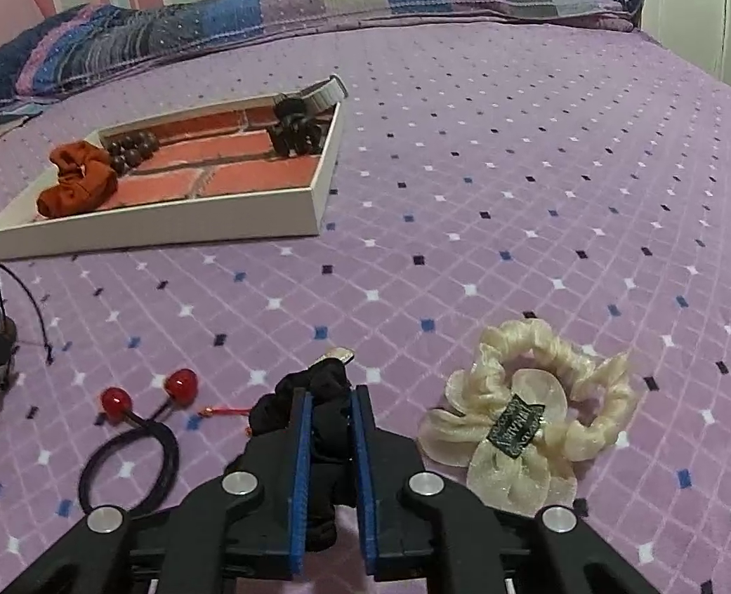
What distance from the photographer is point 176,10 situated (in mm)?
1082

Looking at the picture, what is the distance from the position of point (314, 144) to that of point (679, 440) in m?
0.36

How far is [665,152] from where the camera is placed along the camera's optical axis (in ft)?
1.15

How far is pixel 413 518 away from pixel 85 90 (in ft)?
4.38

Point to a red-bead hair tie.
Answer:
[142, 430]

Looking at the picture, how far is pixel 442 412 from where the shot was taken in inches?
6.22

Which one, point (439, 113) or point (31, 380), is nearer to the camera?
point (31, 380)

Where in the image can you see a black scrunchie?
(317,394)

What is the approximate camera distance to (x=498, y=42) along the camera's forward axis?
724 mm

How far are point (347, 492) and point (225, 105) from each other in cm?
45.9

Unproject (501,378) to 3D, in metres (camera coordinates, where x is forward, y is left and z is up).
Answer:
(0.157, -0.052, -0.031)

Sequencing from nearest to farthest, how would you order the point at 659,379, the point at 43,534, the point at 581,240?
1. the point at 43,534
2. the point at 659,379
3. the point at 581,240

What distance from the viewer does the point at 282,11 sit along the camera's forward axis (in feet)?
3.00

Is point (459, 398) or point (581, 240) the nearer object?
point (459, 398)

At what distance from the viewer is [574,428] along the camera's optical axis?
133 millimetres

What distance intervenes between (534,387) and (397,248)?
0.13 meters

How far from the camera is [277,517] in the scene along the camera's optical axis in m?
0.07

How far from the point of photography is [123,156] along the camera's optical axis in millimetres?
406

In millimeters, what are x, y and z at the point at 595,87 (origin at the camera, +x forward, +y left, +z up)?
(501, -334, 292)

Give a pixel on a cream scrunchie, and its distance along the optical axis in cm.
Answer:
[528, 416], 14.7 cm
